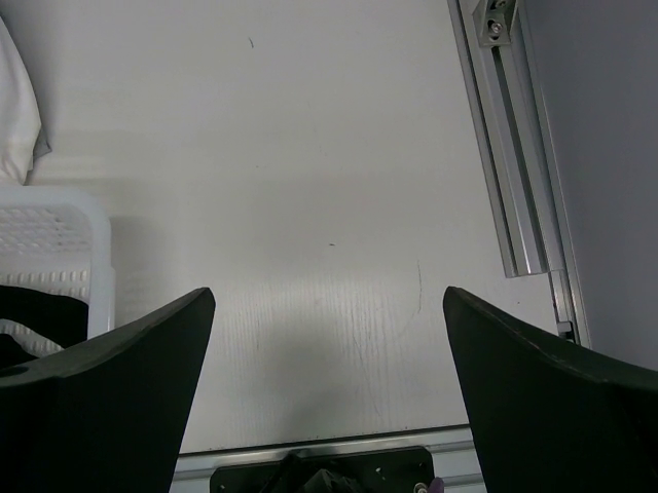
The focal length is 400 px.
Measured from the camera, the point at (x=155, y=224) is thirty-nine centimetres away.
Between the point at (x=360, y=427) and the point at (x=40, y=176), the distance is thirty-nine centimetres.
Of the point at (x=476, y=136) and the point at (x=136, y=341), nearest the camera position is the point at (x=136, y=341).
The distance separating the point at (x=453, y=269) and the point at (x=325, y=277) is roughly thirteen centimetres.
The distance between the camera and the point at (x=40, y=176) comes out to thirty-nine centimetres.
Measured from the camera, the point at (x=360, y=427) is thirty-seven centimetres away.
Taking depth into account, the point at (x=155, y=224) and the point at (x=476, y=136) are thirty-four centimetres apart.
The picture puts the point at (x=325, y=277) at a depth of thirty-nine centimetres.
